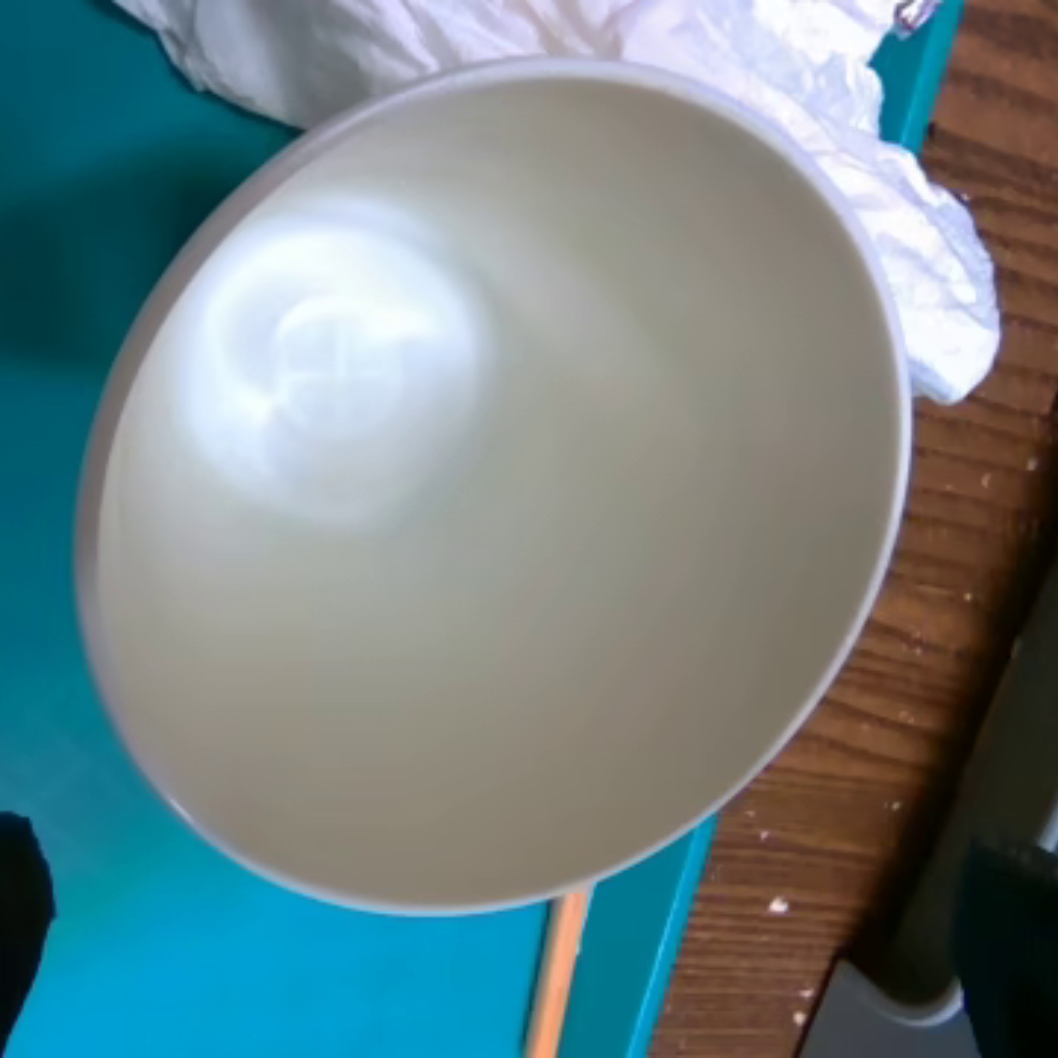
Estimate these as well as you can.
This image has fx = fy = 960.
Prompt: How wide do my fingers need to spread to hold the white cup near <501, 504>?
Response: Best guess: 0.073 m.

